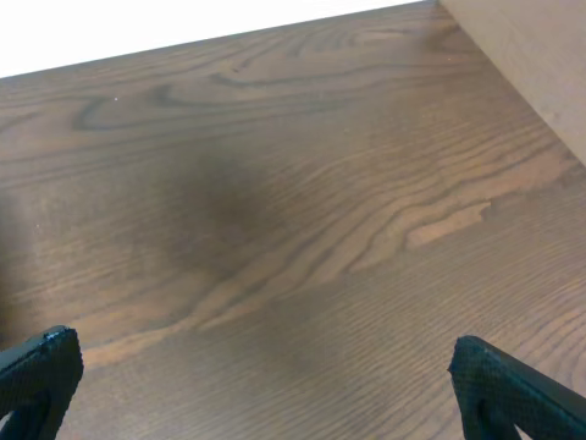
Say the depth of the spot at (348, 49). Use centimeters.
around 54.2 cm
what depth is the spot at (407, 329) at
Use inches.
around 14.8 in
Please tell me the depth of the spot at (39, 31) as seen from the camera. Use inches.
around 15.5 in
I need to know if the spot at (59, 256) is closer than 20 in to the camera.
yes
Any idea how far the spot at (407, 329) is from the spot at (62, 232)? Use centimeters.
around 33.4 cm
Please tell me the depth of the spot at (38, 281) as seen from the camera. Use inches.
around 13.0 in
